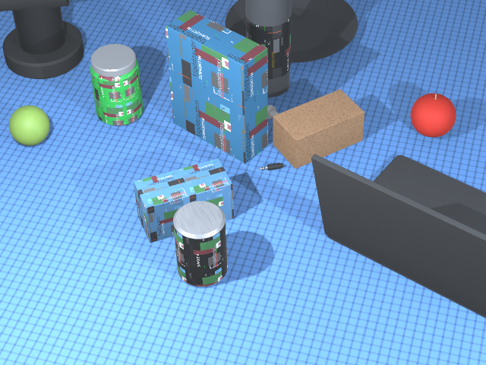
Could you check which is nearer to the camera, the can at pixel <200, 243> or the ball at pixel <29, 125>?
can

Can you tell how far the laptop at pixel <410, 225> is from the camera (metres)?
1.44

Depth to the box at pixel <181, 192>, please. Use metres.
1.60

